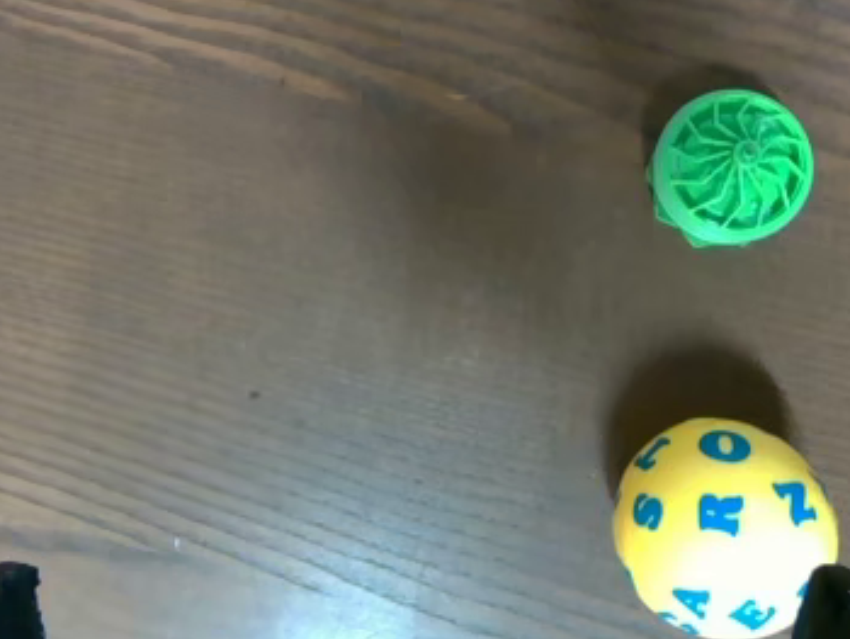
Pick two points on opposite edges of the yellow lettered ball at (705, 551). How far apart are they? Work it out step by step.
Physical size ≈ 6.2 cm
Edges: (661, 615), (781, 441)
Size in the image = √((781 − 661)² + (615 − 441)²) = 211 px
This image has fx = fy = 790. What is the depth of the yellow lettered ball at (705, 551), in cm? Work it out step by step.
Distance from the camera = focal length × physical size ÷ size in the image = 790 × 6.2 ÷ 211 = 23.2 cm
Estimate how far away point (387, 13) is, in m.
0.300
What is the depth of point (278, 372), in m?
0.295
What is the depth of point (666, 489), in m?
0.230
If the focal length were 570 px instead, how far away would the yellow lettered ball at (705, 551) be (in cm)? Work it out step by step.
Distance from the camera = focal length × physical size ÷ size in the image = 570 × 6.2 ÷ 211 = 16.7 cm
